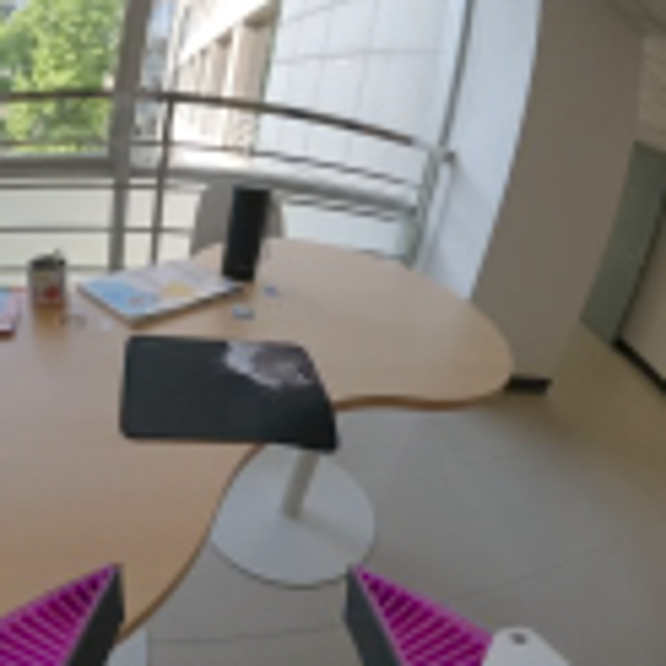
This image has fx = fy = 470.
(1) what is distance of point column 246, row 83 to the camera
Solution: 227 cm.
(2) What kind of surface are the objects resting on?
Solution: A light wooden table
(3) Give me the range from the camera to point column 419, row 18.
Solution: 224 cm.
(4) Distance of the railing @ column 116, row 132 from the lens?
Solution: 176 cm.
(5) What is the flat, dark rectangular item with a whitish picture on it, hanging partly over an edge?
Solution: A mouse pad
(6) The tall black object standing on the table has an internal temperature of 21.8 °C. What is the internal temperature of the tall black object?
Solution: 21.8 °C
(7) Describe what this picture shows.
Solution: A gripper with magenta ribbed fingers faces a curved wooden table holding a dark mouse pad, a book-like item, a tall black object and a small container, with a metal railing and large windows behind.
